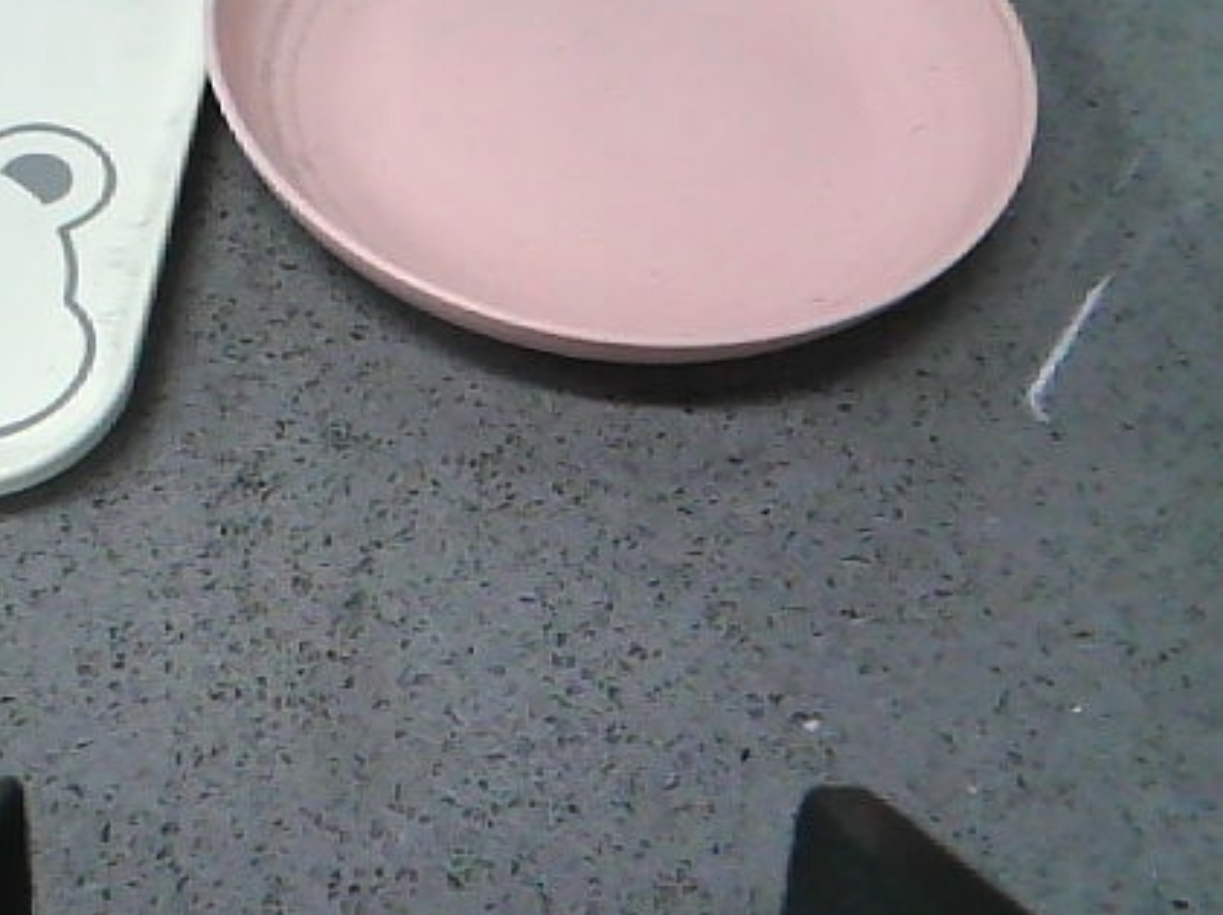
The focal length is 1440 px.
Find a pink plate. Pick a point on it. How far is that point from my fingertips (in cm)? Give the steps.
Where the fingertips would meet: at (421, 889), depth ≈ 12.0 cm
Pink plate: at (608, 117), depth ≈ 36.3 cm
Ahead = object depth - fingertip depth = 36.3 - 12.0 = 24.3 cm
Right of the fingertips ≈ 4.7 cm
Down from the fingertips ≈ -13.4 cm
Total distance = √(ahead² + right² + down²) = √(24.3² + 4.7² + (-13.4)²) = 28.1 cm
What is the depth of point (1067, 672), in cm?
29.2
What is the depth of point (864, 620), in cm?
29.5
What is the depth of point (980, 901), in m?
0.098
